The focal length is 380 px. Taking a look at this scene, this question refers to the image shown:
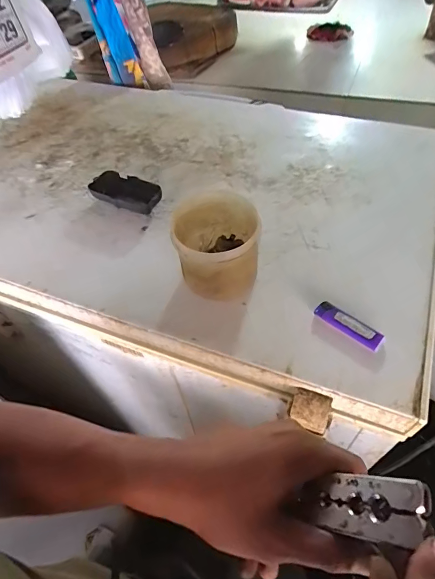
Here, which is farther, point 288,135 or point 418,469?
point 418,469

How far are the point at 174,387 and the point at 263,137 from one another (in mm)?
436

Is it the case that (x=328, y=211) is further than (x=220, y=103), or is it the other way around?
(x=220, y=103)

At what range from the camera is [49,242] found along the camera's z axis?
56.4cm

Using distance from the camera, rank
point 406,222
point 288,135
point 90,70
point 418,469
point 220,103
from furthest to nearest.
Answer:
point 90,70, point 418,469, point 220,103, point 288,135, point 406,222

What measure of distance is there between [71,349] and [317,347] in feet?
1.330

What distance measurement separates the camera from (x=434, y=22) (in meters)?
1.460

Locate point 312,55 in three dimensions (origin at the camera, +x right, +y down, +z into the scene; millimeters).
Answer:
(464, -1142, 1825)

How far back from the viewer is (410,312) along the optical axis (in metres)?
0.419

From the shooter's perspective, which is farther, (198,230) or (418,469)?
(418,469)

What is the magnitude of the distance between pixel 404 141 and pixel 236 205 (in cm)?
37.4

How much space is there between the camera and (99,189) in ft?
1.838

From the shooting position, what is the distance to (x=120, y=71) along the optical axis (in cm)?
82.3

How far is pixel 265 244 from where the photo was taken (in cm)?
49.3

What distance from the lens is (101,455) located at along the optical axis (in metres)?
0.259

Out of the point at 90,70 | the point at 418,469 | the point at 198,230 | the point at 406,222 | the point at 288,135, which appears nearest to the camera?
the point at 198,230

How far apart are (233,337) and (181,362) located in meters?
0.091

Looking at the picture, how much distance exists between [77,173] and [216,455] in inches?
20.90

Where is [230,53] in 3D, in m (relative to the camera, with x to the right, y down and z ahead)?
(0.060, -1.075, 1.715)

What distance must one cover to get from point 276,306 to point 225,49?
1694 millimetres

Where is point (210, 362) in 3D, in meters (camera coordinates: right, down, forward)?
(-0.008, 0.085, 0.442)

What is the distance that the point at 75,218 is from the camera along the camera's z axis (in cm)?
57.0

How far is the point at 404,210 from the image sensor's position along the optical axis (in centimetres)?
52.1
